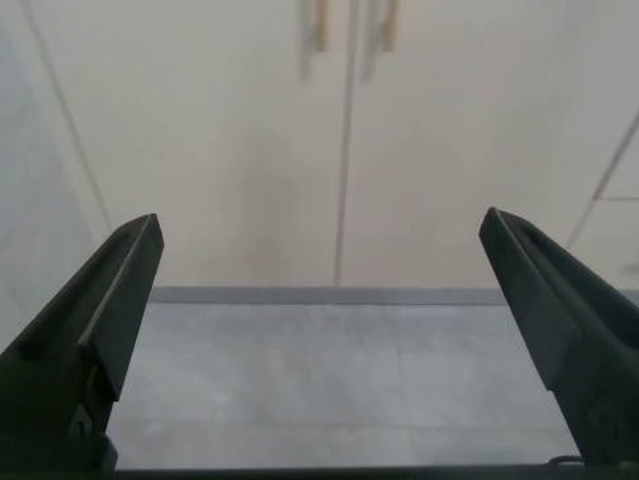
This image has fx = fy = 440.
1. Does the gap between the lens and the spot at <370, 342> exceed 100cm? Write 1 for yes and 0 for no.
0
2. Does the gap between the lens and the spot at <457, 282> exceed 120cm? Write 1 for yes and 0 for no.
0
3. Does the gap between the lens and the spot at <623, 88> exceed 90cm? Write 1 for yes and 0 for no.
0
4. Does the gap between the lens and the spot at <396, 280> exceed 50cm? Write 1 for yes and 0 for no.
1
